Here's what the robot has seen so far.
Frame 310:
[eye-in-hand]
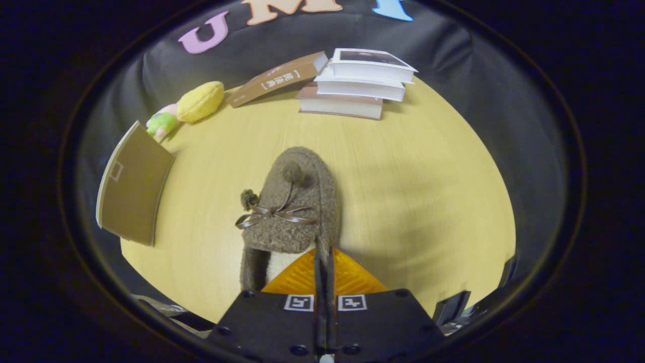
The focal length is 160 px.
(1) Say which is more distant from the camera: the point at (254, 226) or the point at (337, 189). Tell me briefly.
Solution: The more distant is the point at (337, 189).
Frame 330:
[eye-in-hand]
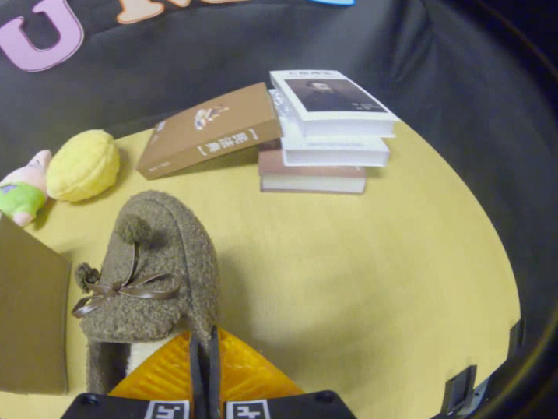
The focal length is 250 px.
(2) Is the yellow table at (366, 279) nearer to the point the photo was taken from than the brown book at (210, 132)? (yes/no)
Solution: Yes.
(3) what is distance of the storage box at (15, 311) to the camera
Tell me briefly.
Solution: The storage box at (15, 311) sits about 150 mm away.
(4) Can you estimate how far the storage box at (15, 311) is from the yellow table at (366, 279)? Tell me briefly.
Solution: Approximately 449 mm.
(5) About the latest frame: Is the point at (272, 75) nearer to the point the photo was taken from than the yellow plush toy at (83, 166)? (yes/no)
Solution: No.
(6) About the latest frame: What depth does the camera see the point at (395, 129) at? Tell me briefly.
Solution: It's about 533 mm away.
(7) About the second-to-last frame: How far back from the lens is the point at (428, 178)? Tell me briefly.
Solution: It's 228 mm away.
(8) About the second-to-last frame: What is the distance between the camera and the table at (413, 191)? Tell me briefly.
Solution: It's about 221 mm away.
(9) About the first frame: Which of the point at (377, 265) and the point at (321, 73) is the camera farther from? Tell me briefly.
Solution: It would be the point at (321, 73).
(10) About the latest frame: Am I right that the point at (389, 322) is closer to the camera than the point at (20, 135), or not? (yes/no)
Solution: Yes.
